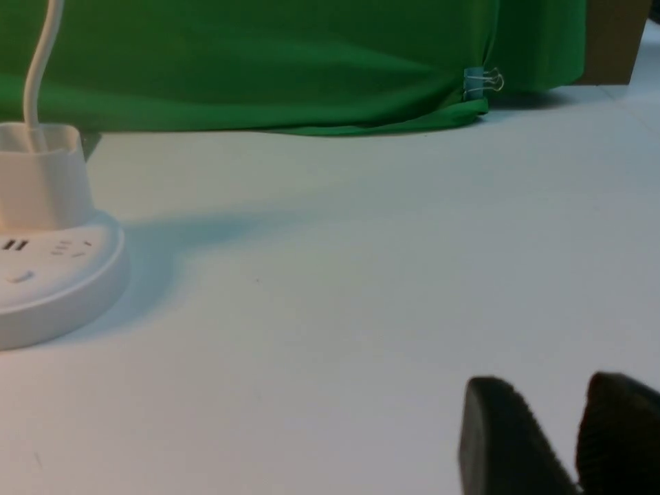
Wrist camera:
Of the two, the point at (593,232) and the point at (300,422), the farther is the point at (593,232).
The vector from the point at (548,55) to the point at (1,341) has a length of 56.8cm.
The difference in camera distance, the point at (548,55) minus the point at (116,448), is 35.3cm.
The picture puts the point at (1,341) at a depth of 35.3cm.
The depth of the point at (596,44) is 73.5cm.
